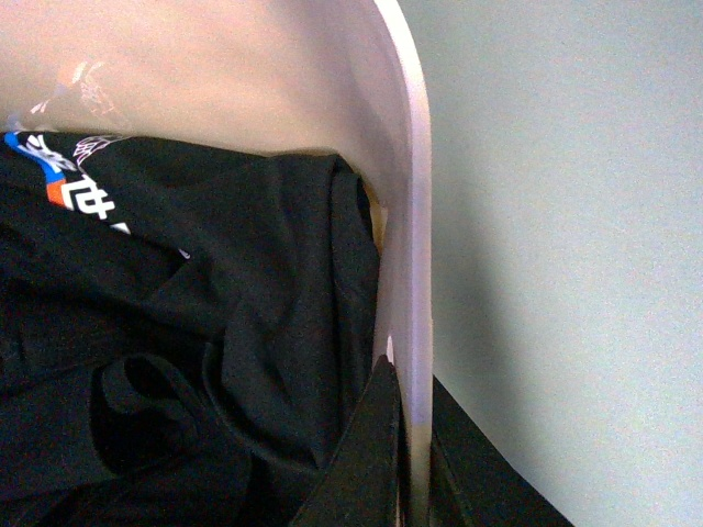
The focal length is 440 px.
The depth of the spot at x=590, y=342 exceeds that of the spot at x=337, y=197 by 2.5 inches.
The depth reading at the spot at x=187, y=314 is 8.6 inches.
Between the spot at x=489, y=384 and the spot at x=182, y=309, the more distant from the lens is the spot at x=489, y=384.
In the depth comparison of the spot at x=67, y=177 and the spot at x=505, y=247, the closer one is the spot at x=67, y=177.
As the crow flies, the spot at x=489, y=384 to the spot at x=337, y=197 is 5.9 inches.
